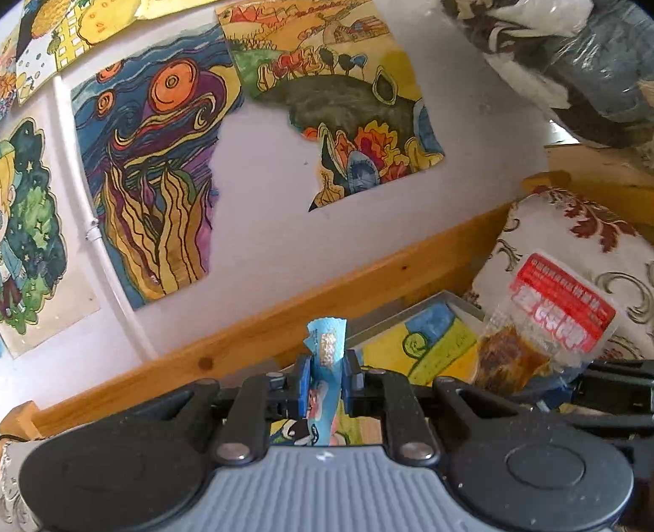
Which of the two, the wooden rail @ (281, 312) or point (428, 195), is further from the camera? point (428, 195)
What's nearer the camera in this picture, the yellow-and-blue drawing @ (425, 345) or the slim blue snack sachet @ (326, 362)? the slim blue snack sachet
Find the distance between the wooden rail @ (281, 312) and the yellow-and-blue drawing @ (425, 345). 0.188 m
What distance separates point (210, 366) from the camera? 0.366 m
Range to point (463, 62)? 0.449 m
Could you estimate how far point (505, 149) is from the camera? 0.499 m
